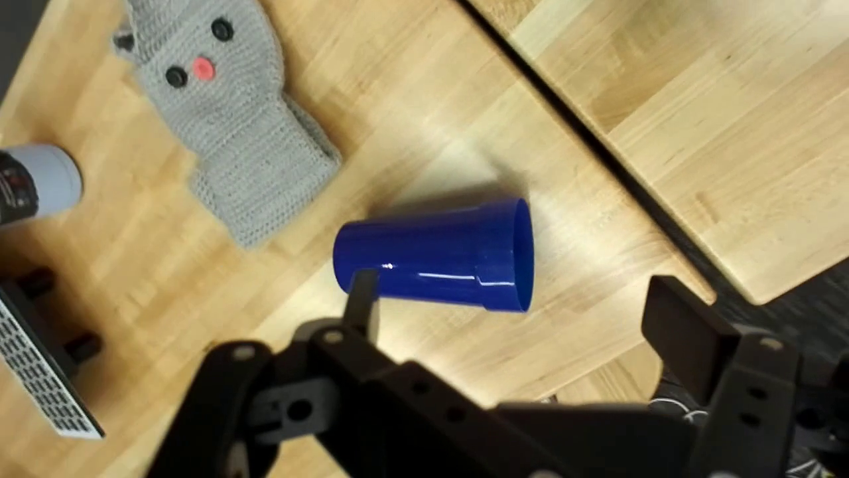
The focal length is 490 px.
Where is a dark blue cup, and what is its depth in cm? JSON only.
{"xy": [452, 256], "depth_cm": 35.7}
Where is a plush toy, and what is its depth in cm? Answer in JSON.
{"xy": [199, 44], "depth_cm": 41.1}
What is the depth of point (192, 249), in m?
0.519
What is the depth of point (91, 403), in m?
0.657
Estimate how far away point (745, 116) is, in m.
0.340
